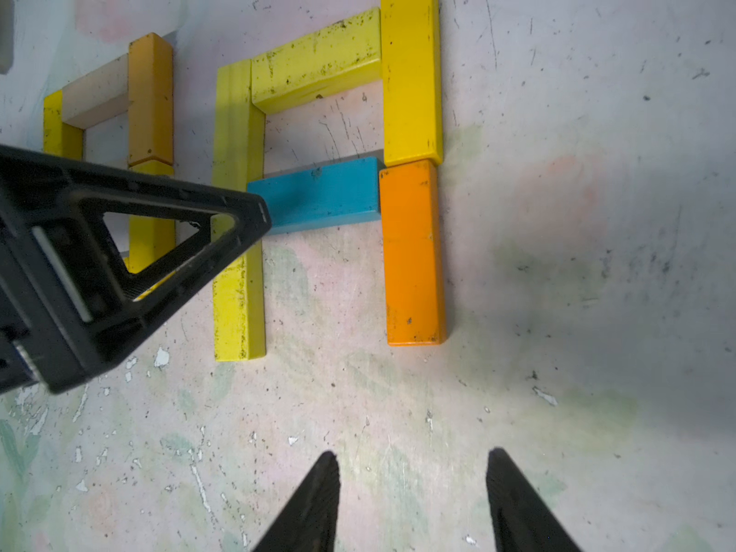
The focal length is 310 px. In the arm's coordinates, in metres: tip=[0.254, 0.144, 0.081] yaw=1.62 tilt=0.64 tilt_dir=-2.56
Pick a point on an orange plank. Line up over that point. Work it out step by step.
Orange plank: pixel (410, 254)
Spot straight below the gripper: (455, 400)
Gap right in the picture ≈ -0.020 m
Gap up in the picture ≈ 0.070 m
Picture right, in the arm's axes = (cos(yaw), sin(yaw)) = (cos(1.62), sin(1.62)) = (-0.049, 0.999)
Picture up, in the arm's axes = (-sin(yaw), cos(yaw)) = (-0.999, -0.049)
Move = gap right * picture right + gap up * picture up = -0.020 * (-0.049, 0.999) + 0.070 * (-0.999, -0.049) = (-0.069, -0.023) m
Target = tip + move = (0.254, 0.144) + (-0.069, -0.023) = (0.185, 0.121) m
Distance to move = sqrt((-0.069)^2 + (-0.023)^2) = 0.073 m
Lined up before moving (within 0.02 m)? 0.073 >= 0.02, so no
